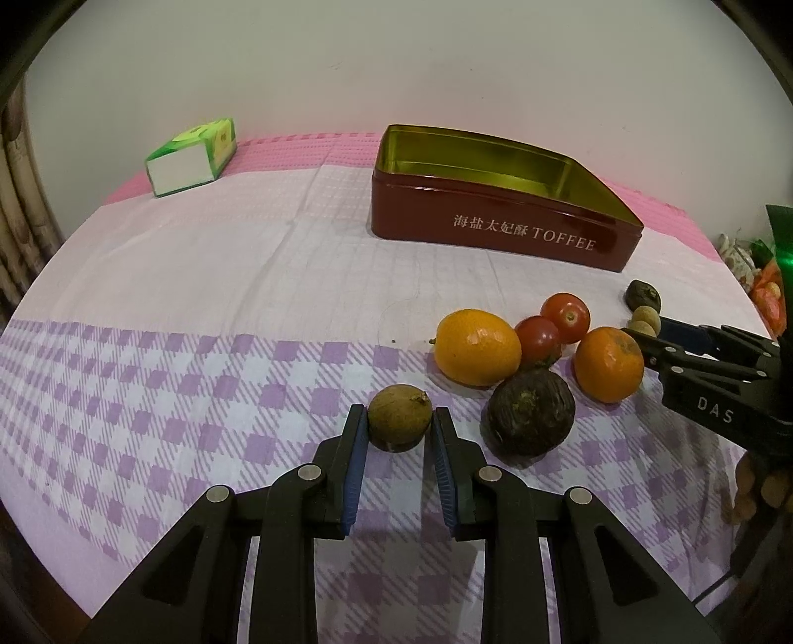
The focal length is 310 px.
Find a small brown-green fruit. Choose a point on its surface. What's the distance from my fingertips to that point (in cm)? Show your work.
Where the fingertips would meet: at (397, 413), depth ≈ 13.1 cm
Small brown-green fruit: at (400, 412), depth ≈ 10.8 cm
Forward = object depth - fingertip depth = 10.8 - 13.1 = -2.3 cm
Right of the fingertips ≈ 0.1 cm
Down from the fingertips ≈ -0.7 cm
Total distance = √(forward² + right² + down²) = √((-2.3)² + 0.1² + (-0.7)²) = 2.4 cm
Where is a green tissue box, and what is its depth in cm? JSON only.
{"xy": [194, 157], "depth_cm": 25.9}
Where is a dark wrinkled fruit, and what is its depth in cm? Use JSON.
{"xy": [533, 407], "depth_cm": 10.9}
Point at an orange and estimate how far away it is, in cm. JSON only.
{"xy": [609, 363], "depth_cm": 12.1}
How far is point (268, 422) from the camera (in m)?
0.122
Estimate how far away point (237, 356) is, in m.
0.141
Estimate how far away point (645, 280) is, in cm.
22.0
